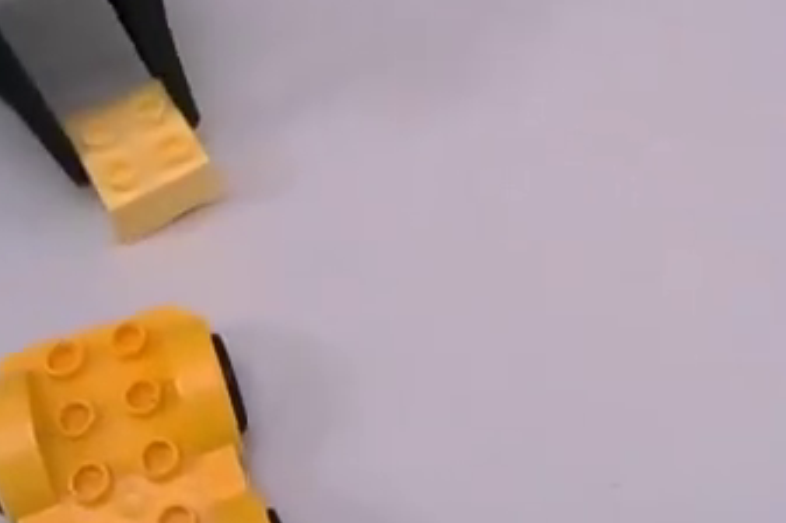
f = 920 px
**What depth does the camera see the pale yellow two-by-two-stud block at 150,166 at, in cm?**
26.2 centimeters

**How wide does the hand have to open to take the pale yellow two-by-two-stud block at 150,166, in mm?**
31 millimeters

